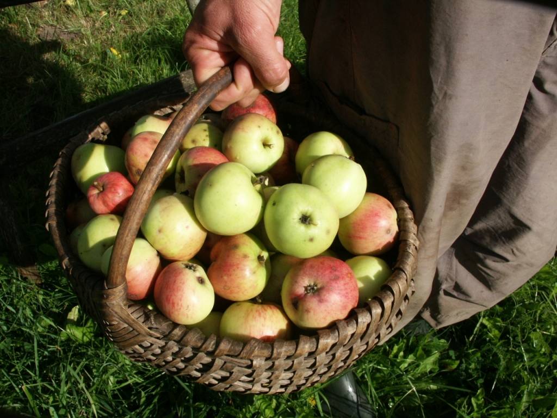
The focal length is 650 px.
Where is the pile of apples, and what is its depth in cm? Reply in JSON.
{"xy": [237, 224], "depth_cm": 61.2}
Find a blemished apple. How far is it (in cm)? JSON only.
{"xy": [319, 292], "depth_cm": 57.6}
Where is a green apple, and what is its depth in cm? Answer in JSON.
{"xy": [301, 221], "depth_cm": 59.1}
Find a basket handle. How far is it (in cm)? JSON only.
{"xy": [159, 170], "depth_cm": 50.9}
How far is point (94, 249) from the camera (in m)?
0.617
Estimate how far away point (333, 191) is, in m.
0.626
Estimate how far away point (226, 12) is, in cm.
56.3
